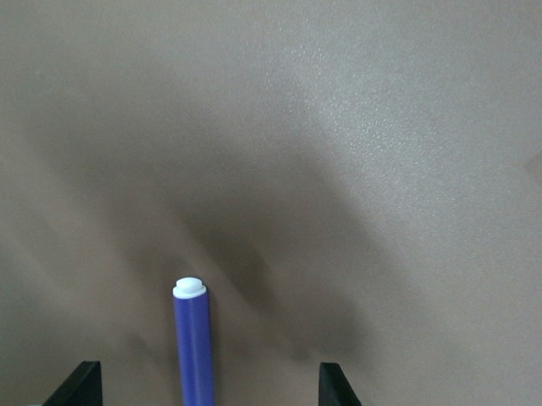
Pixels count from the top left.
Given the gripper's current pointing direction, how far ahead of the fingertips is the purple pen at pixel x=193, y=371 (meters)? 0.015 m
